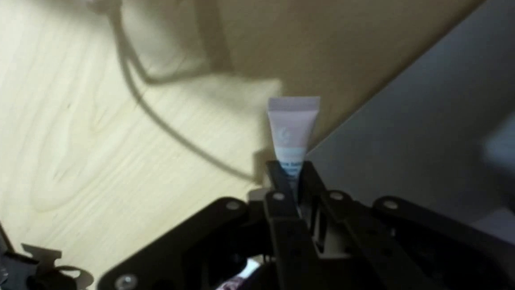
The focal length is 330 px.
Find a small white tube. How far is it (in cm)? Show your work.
Location: (292, 111)
Edge pixels: (293, 97), (293, 181)
Apparent size = 181 - 97 = 84 px
True size ≈ 4.1 cm
Distance from the camera = focal length * true size / apparent size = 330 * 4.1 / 84 = 16.1 cm
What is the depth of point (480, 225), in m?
0.244
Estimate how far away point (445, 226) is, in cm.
10.8
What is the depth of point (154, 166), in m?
0.246
